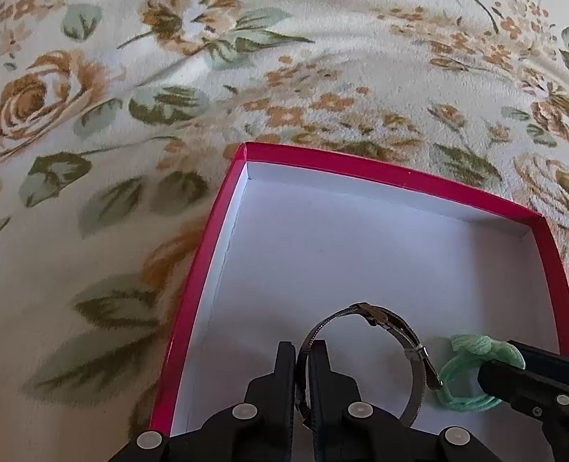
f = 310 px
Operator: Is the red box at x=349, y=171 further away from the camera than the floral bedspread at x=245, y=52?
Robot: No
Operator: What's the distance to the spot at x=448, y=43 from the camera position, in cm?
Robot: It's roughly 30.6 centimeters from the lens.
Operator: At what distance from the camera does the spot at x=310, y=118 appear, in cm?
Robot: 23.5 centimeters.
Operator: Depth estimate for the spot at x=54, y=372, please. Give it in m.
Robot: It's about 0.119 meters away.
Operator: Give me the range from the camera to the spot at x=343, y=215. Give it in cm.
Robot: Maybe 17.9 centimeters.
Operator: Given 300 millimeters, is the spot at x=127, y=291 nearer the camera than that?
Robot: Yes
